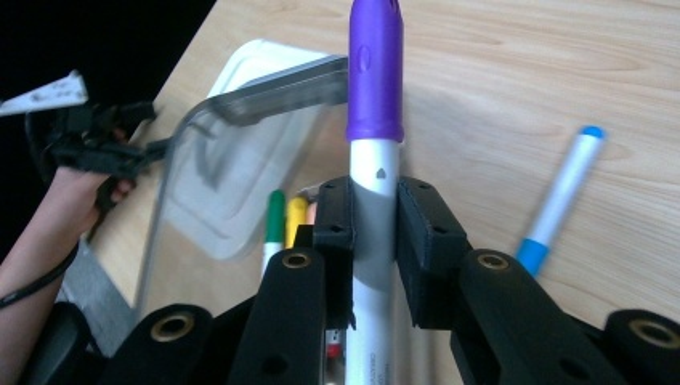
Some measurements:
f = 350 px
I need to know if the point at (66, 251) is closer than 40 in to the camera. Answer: Yes
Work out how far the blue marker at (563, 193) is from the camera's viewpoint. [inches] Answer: 9.1 in or so.
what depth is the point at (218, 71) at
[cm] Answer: 45.8 cm, roughly.
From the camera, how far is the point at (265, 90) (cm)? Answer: It's 22.2 cm away.
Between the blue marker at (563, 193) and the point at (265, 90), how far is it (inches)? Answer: roughly 8.2 in
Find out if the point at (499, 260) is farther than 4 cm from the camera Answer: Yes
